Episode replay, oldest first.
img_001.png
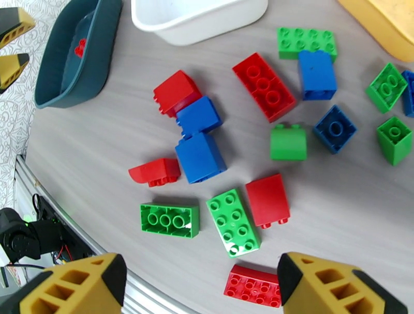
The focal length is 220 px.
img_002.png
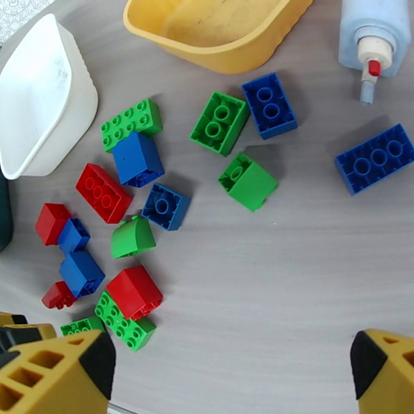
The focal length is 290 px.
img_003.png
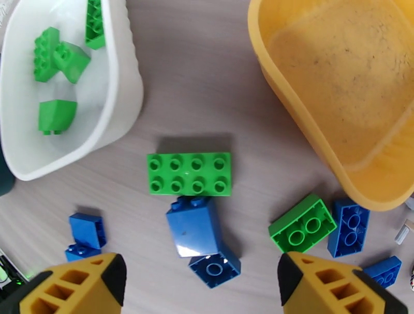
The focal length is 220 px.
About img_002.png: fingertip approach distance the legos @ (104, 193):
7 in
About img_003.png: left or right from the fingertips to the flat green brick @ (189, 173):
left
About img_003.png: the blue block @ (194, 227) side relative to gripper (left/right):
left
